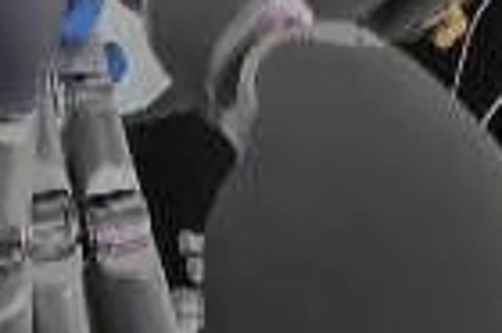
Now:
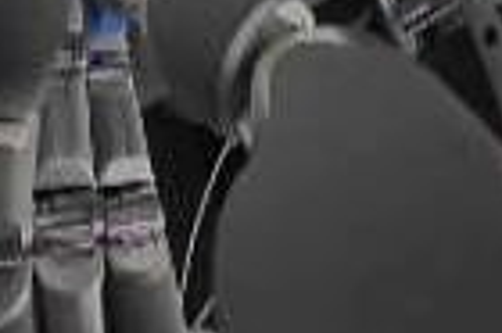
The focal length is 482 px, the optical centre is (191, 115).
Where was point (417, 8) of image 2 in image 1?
out of view
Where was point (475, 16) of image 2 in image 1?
out of view
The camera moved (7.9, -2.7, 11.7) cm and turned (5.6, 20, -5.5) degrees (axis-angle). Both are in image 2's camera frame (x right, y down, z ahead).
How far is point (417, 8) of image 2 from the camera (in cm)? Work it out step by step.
Same point in image 1: out of view, so can't triangulate
Estimated depth ≈ 103.4 cm
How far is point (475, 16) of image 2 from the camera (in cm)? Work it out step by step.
Same point in image 1: out of view, so can't triangulate
Estimated depth ≈ 95.5 cm
